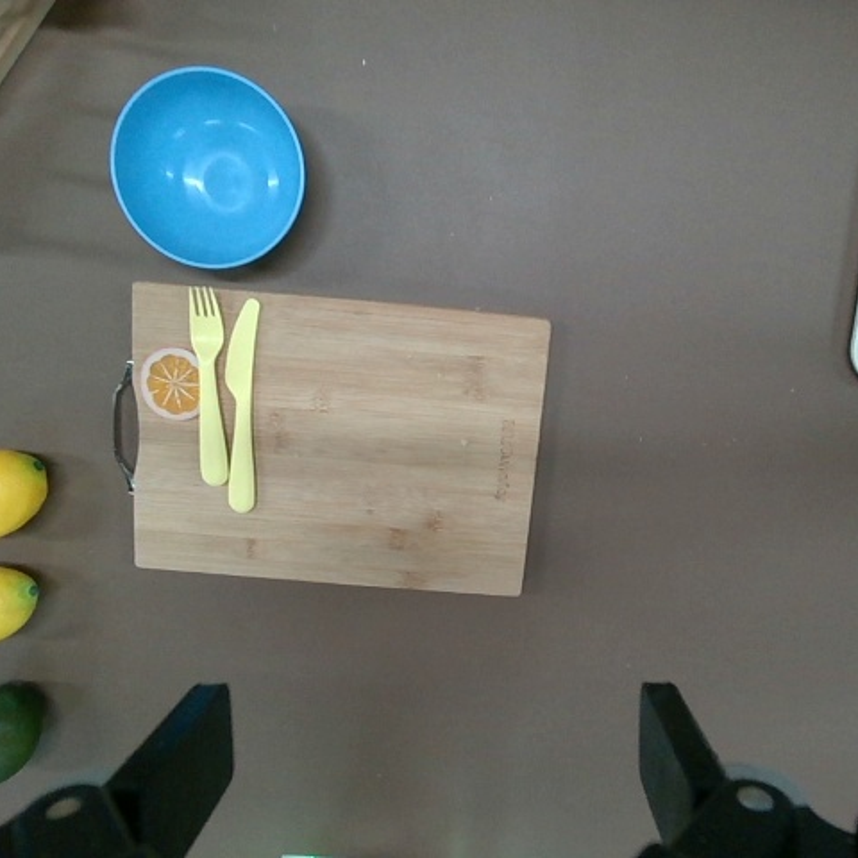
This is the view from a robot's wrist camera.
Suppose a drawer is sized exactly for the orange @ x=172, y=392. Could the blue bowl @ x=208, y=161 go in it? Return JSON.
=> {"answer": "no"}
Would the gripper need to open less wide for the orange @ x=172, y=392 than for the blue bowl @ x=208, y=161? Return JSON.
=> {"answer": "yes"}
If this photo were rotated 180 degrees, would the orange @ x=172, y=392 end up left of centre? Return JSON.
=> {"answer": "no"}
